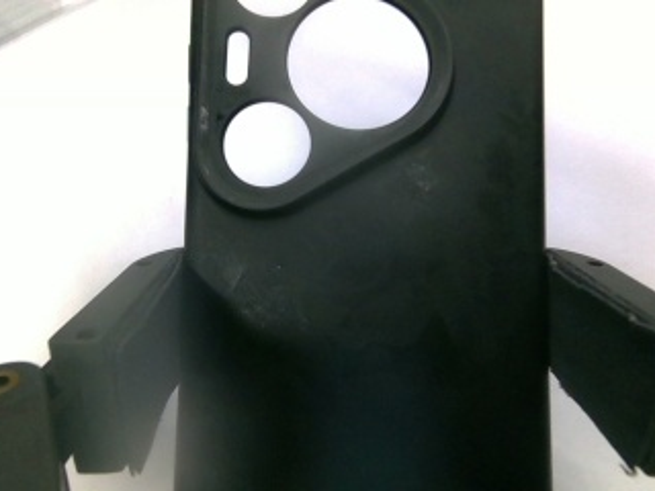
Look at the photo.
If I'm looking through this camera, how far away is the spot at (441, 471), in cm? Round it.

8 centimetres

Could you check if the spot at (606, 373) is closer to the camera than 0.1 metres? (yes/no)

yes

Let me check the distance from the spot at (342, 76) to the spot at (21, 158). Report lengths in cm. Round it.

16 centimetres

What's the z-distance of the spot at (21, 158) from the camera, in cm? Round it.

21 centimetres

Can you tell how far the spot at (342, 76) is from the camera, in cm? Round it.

22 centimetres

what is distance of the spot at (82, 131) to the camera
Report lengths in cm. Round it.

22 centimetres

